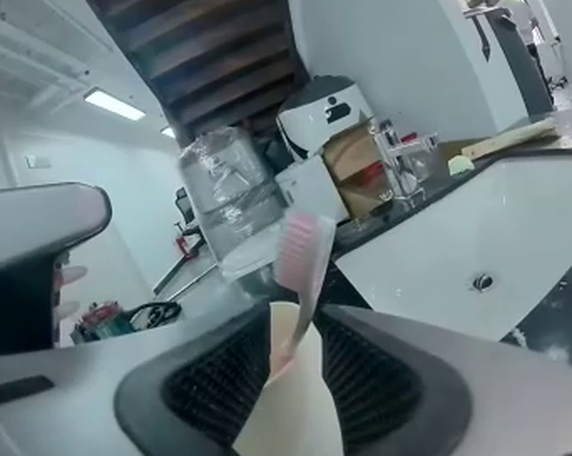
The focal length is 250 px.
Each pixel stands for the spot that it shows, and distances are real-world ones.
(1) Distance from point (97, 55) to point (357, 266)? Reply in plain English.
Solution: Somewhere around 2.9 m.
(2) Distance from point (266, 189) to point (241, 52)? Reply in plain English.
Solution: Somewhere around 1.3 m.
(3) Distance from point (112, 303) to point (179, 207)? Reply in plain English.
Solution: Somewhere around 2.9 m.
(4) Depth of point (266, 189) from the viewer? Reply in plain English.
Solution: It's about 1.5 m away.
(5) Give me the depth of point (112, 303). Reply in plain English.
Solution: Roughly 1.7 m from the viewpoint.
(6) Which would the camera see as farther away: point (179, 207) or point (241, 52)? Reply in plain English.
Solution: That's point (179, 207).
